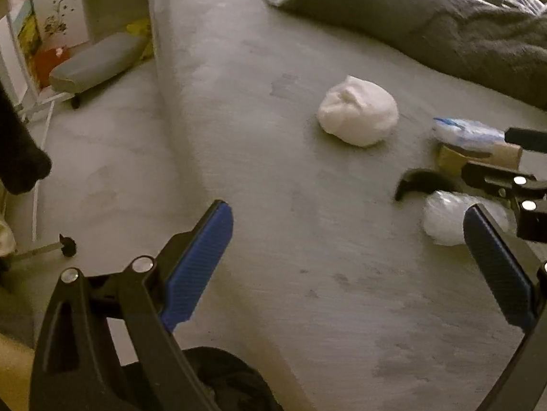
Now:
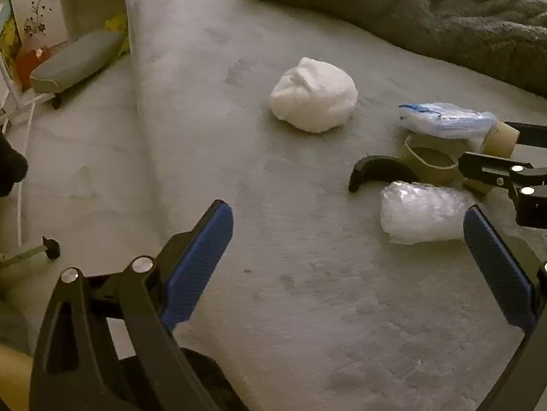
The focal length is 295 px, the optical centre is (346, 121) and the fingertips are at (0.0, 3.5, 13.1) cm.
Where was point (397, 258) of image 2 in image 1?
[439, 258]
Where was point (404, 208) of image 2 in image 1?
[445, 214]
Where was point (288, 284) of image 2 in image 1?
[342, 282]
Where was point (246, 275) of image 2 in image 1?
[302, 275]
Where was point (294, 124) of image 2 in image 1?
[341, 138]
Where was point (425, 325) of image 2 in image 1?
[464, 317]
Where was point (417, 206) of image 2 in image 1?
[457, 213]
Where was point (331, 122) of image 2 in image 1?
[376, 137]
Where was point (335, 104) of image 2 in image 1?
[381, 121]
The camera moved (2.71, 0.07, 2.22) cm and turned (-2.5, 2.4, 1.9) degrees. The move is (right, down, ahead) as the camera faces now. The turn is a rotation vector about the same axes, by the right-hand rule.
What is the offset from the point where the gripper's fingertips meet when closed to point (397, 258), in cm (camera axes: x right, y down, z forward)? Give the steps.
Same point in image 1: (439, 258)
Lens distortion: too large to triangulate
Depth by eye ≈ 16.6 cm
Right of the camera ≈ 3.1 cm
Down from the camera ≈ 8.4 cm
Offset = (right, down, depth) − fingertips = (3.1, 8.4, 16.6) − (0.0, 3.5, 13.1) = (3.1, 4.9, 3.5) cm
Between the fingers? no
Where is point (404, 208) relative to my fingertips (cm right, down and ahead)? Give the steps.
Same point in image 1: (445, 214)
Lens distortion: too large to triangulate
Depth by eye ≈ 16.0 cm
Right of the camera ≈ 3.3 cm
Down from the camera ≈ 4.9 cm
Offset = (right, down, depth) − fingertips = (3.3, 4.9, 16.0) − (0.0, 3.5, 13.1) = (3.3, 1.4, 2.9) cm
Between the fingers? no
